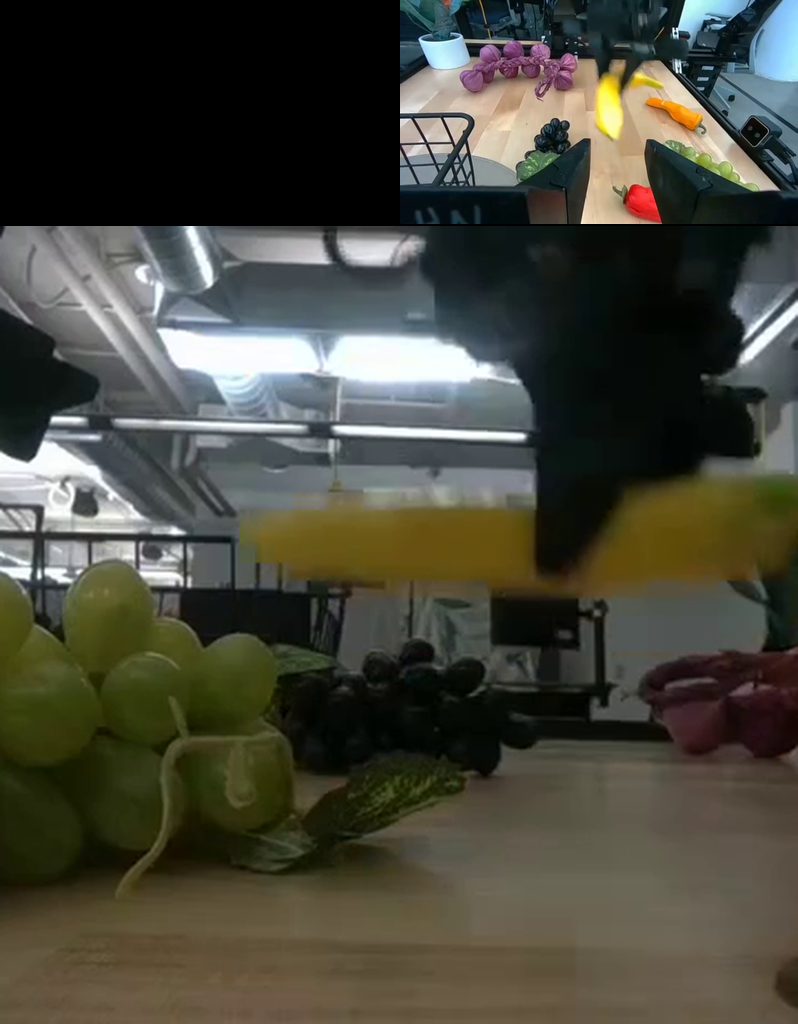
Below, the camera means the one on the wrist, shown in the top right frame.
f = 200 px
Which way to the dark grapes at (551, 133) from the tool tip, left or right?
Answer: left
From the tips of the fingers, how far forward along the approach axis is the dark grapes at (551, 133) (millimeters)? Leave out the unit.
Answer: 178
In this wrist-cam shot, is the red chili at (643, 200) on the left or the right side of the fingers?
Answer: right
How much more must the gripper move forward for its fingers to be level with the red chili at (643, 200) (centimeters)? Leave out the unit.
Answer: 10.3
